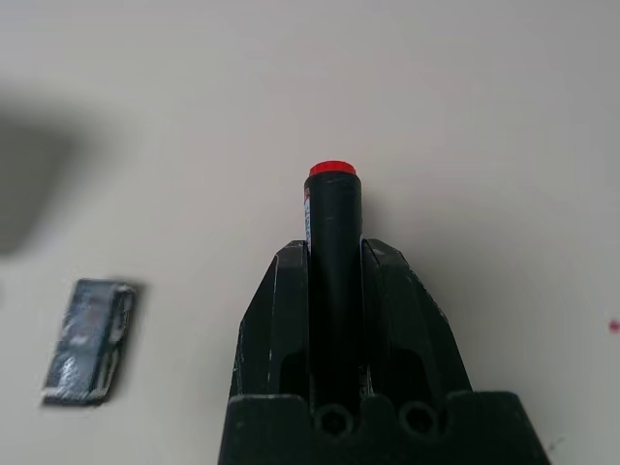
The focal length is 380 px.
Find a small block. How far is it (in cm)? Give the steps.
Location: (92, 340)
Edges: (71, 405), (109, 279)
Size in pixels = √((109 − 71)² + (405 − 279)²) = 132 px
Actual size ≈ 4.4 cm
Distance = focal length × actual size ÷ size in pixels = 380 × 4.4 ÷ 132 = 12.7 cm
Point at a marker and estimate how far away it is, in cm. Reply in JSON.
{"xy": [332, 233], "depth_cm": 11.6}
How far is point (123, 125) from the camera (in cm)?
17.6
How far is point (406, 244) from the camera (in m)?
0.162
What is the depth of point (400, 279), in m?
0.094
